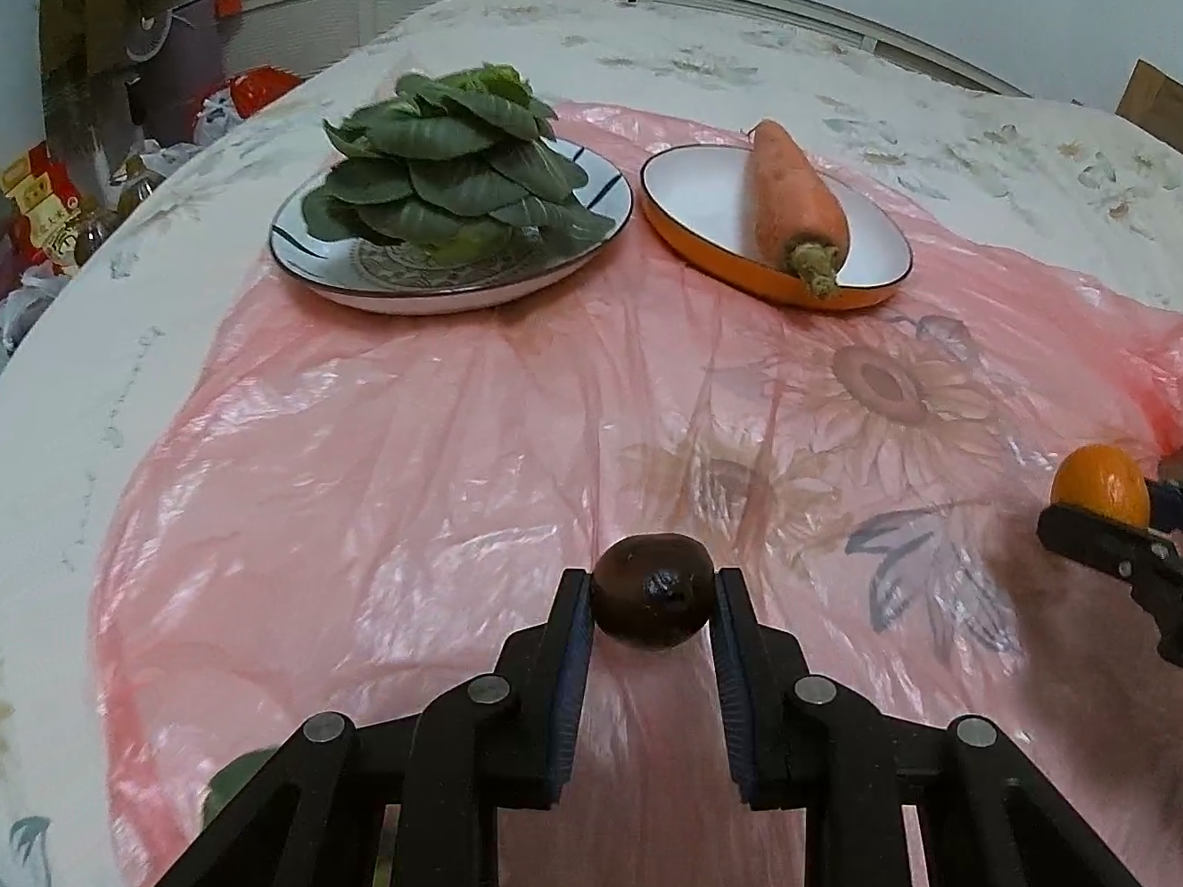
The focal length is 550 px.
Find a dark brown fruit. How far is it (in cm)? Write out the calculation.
Location: (653, 593)
Edges: (591, 591), (716, 591)
Apparent size = 716 - 591 = 125 px
Actual size ≈ 2.6 cm
Distance from the camera = focal length · actual size / apparent size = 550 · 2.6 / 125 = 11.4 cm
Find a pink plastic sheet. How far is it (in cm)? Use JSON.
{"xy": [377, 468], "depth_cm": 16.1}
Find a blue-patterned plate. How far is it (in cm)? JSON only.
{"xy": [324, 263], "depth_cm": 21.6}
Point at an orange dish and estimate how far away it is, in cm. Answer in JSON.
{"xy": [707, 201], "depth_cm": 30.7}
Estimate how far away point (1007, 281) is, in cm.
33.3
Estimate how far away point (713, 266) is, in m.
0.26
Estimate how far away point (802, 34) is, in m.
0.88
